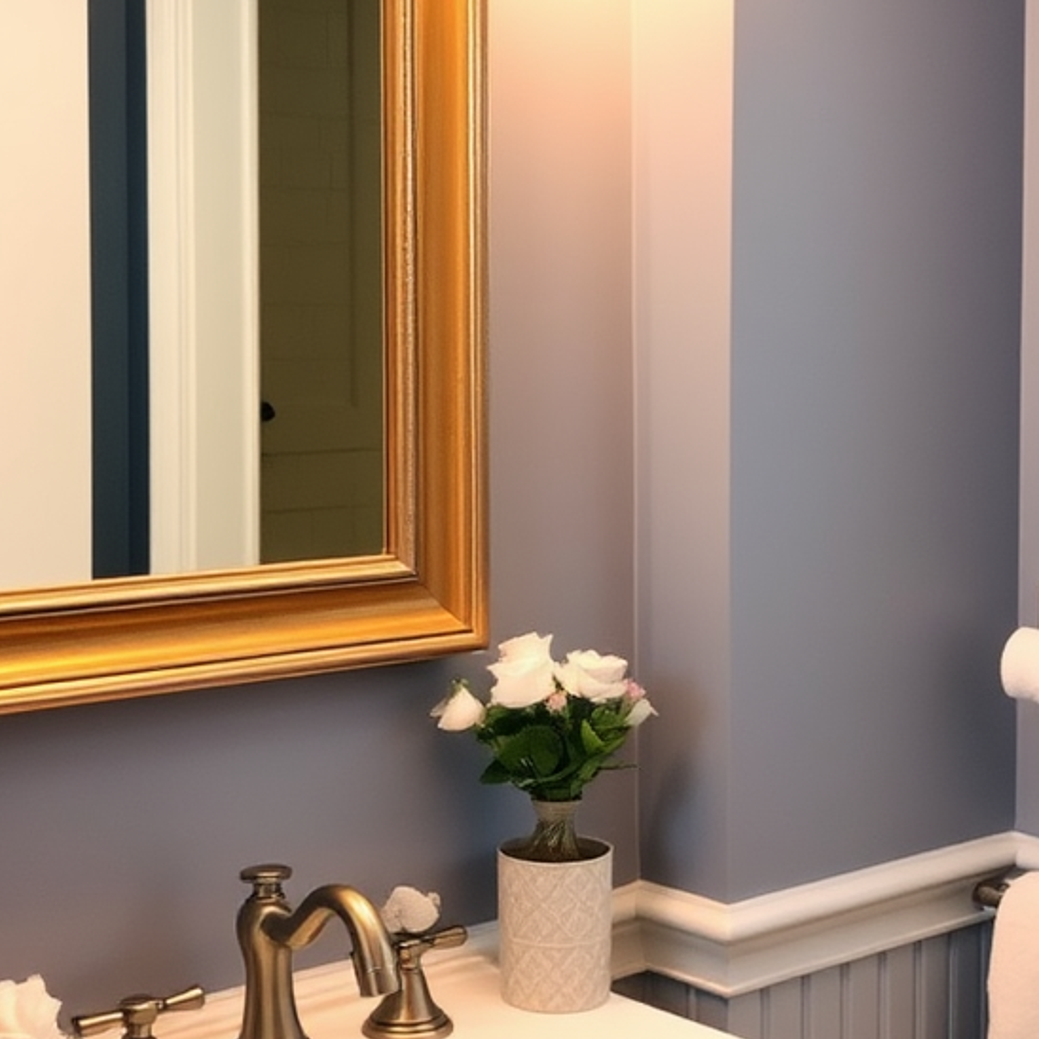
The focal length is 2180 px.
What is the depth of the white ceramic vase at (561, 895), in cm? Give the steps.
Opposite edges: (554, 802), (554, 1013)
True size: about 16.9 cm
Apparent size = 1013 - 802 = 211 px
Distance from the camera = focal length * true size / apparent size = 2180 * 16.9 / 211 = 174.6 cm
